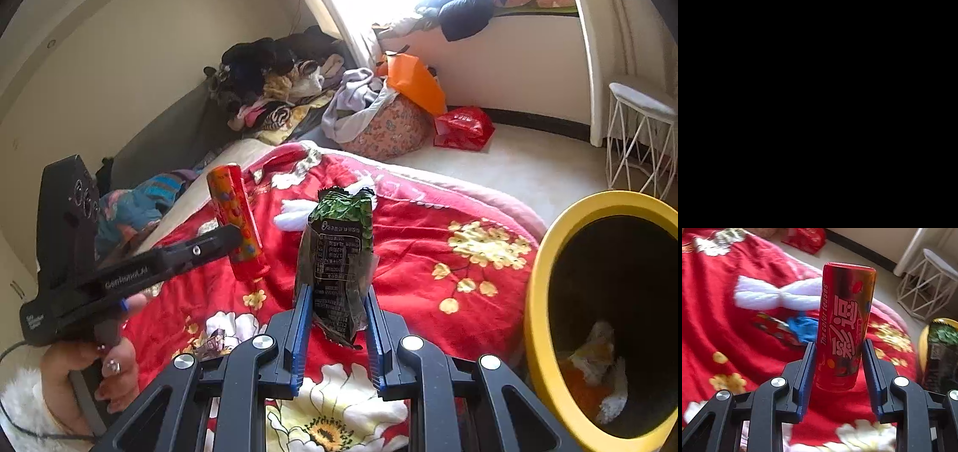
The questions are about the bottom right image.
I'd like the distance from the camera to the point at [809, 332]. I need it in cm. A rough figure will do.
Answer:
25 centimeters or so.
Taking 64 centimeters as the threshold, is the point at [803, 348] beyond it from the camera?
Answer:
No.
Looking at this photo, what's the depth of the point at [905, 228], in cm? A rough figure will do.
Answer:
Roughly 109 centimeters.
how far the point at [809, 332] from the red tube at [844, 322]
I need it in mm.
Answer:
That's roughly 138 millimeters.
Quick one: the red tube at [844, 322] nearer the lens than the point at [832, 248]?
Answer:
Yes.
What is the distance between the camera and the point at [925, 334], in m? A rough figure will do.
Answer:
It's about 0.34 meters away.
